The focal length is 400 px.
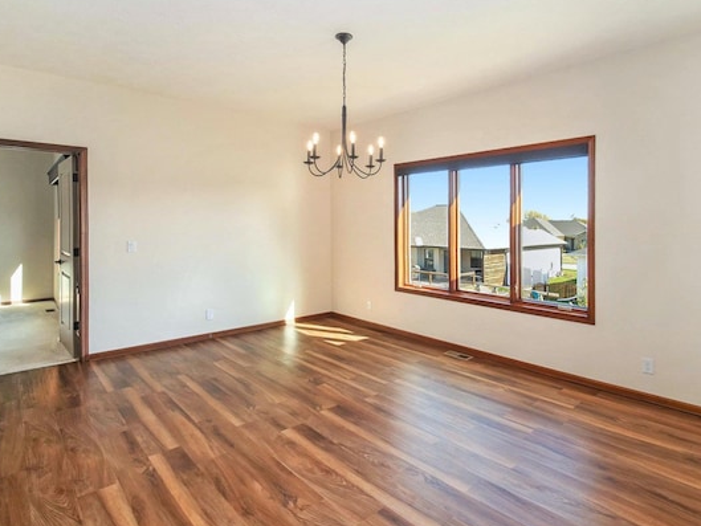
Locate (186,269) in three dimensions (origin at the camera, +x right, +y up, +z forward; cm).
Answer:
(-201, -7, 499)

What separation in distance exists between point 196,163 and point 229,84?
47.4 inches

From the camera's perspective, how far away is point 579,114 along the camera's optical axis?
3.53m

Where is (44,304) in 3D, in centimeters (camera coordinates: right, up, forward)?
(-565, -74, 765)

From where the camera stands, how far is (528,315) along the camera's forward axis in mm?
4033

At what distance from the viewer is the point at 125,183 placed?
4.50 m

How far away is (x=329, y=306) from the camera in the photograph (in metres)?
6.43

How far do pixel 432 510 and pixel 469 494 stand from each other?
25cm

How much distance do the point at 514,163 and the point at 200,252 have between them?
150 inches

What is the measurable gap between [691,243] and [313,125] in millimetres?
4668

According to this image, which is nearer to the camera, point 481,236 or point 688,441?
point 688,441

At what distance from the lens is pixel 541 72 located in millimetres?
3691

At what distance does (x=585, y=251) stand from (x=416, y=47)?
7.78 ft

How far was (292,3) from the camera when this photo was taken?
261 cm

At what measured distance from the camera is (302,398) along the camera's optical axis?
3443mm

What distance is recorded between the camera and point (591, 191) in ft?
11.5

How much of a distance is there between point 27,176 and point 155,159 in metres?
4.95

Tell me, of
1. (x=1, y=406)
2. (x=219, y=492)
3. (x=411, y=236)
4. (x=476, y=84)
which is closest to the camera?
(x=219, y=492)

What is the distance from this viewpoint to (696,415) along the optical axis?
3046 millimetres

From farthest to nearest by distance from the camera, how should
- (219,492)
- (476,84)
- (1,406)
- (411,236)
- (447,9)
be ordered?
(411,236), (476,84), (1,406), (447,9), (219,492)

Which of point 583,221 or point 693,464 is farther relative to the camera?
point 583,221

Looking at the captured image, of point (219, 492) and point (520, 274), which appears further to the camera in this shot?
point (520, 274)

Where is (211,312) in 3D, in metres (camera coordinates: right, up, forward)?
(-1.77, -0.62, 5.22)
